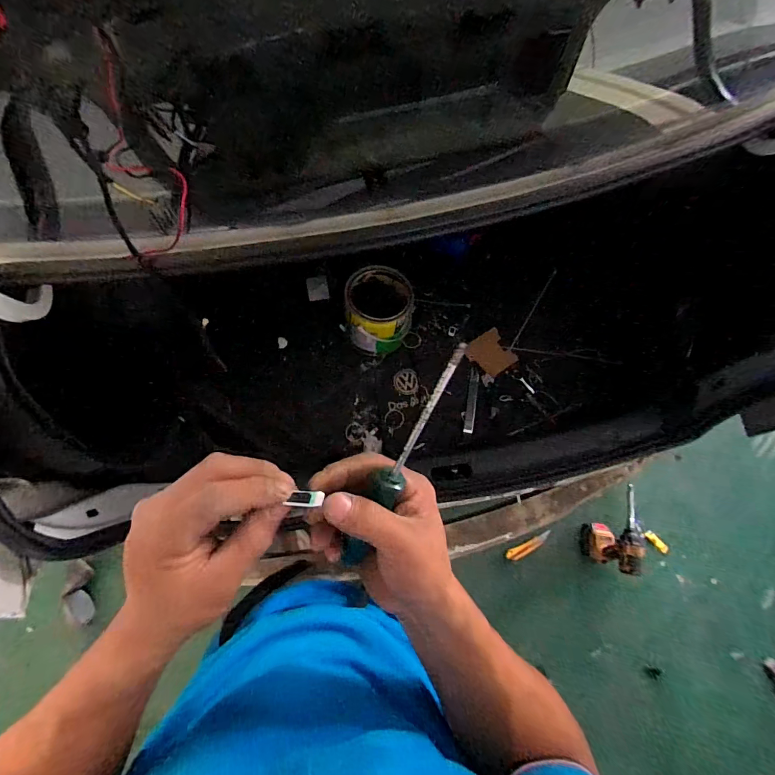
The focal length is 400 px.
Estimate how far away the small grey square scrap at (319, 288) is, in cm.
105.5
